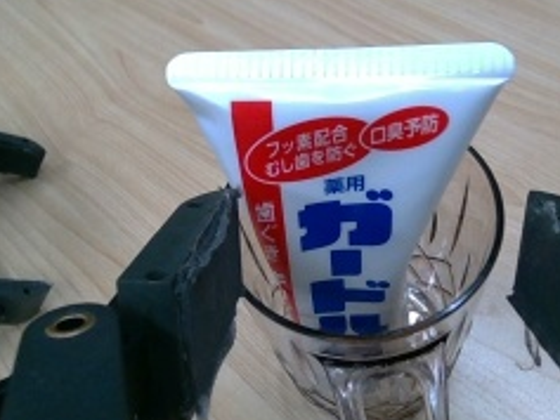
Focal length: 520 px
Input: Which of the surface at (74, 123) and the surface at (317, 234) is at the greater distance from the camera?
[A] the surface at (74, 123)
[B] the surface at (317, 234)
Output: [A] the surface at (74, 123)
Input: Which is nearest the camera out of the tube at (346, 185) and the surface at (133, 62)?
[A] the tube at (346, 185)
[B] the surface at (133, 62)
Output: [A] the tube at (346, 185)
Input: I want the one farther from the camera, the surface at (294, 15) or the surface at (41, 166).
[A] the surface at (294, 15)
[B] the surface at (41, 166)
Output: [A] the surface at (294, 15)
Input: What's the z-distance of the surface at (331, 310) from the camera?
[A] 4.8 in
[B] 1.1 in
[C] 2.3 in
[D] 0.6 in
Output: [A] 4.8 in
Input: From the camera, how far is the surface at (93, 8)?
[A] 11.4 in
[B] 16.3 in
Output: [B] 16.3 in
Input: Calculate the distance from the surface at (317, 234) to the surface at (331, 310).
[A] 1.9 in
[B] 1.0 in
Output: [B] 1.0 in
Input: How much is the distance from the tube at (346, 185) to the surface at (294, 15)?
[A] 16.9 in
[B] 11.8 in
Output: [B] 11.8 in
